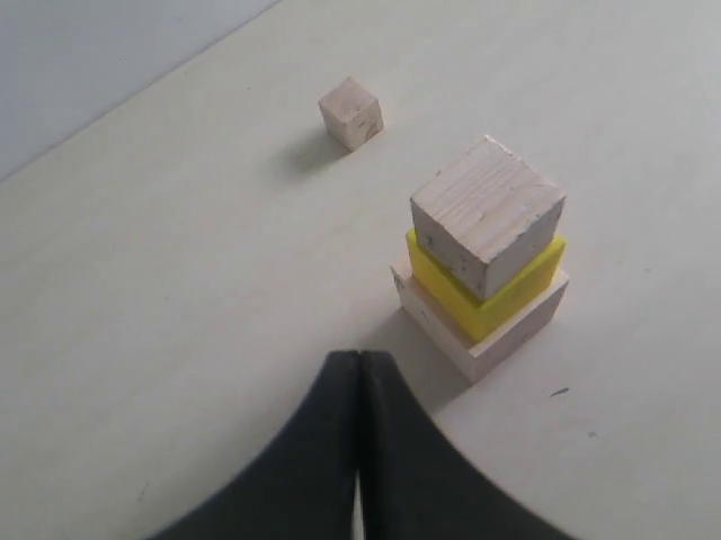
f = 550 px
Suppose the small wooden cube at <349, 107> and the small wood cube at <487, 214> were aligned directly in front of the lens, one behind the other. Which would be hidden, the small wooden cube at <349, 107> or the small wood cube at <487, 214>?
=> The small wooden cube.
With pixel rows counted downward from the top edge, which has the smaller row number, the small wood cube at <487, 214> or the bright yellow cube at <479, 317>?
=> The small wood cube.
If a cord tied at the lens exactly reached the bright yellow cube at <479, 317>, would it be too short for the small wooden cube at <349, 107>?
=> Yes.
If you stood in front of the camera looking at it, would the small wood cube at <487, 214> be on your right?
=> No.
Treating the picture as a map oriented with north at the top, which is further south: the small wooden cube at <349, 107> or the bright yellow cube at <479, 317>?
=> The bright yellow cube.
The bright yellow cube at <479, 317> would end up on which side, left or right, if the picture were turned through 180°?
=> Left.
